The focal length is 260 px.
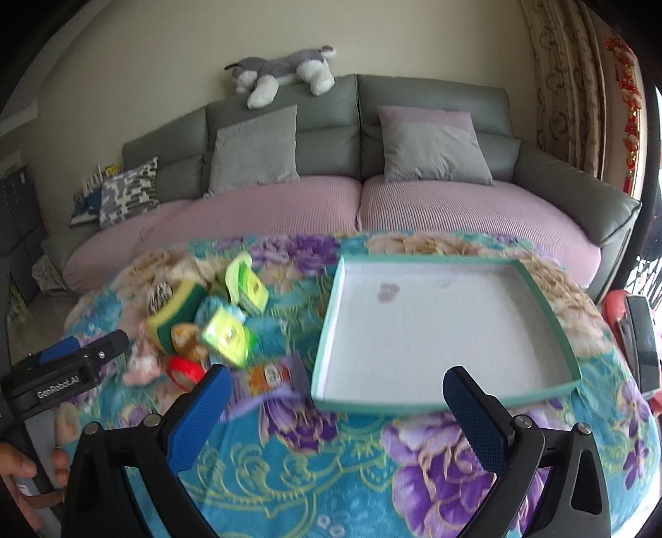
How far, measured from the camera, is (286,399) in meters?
0.243

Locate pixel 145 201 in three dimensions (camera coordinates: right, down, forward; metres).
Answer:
(-0.965, -0.461, 0.959)

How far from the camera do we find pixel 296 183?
84.0 cm

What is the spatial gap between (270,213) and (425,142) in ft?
1.929

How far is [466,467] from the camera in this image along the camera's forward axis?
0.162 m

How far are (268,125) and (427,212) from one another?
771 millimetres

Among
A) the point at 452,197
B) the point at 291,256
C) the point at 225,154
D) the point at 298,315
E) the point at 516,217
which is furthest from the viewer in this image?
the point at 225,154

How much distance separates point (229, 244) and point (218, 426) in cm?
40.7

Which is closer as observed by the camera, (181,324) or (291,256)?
(181,324)

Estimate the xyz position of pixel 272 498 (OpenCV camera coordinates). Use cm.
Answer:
(-5.4, 17.5, 15.9)

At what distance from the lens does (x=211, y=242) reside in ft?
1.778

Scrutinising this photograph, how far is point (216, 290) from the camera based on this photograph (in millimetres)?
309

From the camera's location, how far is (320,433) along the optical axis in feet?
0.690

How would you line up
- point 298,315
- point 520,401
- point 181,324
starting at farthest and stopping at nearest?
1. point 298,315
2. point 181,324
3. point 520,401

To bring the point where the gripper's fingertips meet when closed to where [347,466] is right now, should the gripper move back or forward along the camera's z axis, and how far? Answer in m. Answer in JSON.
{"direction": "forward", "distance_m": 0.051}

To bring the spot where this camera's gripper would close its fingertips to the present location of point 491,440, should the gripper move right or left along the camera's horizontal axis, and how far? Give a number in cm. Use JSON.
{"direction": "right", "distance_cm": 5.0}

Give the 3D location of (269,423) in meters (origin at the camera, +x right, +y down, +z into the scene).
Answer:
(-0.065, 0.129, 0.221)

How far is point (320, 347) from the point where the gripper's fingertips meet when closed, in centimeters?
12.9

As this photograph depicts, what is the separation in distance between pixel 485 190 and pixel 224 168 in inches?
38.22

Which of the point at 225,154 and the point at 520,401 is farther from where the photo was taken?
the point at 225,154

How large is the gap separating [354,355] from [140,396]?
0.923 ft

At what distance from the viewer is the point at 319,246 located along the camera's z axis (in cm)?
47.0

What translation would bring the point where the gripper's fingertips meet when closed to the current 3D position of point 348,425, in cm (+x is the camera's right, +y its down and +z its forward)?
(1.1, 8.7, 8.5)

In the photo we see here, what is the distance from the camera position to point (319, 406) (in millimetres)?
218

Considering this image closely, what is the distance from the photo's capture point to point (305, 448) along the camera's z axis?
0.649 ft

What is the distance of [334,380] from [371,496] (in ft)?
0.412

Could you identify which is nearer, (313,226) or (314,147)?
(313,226)
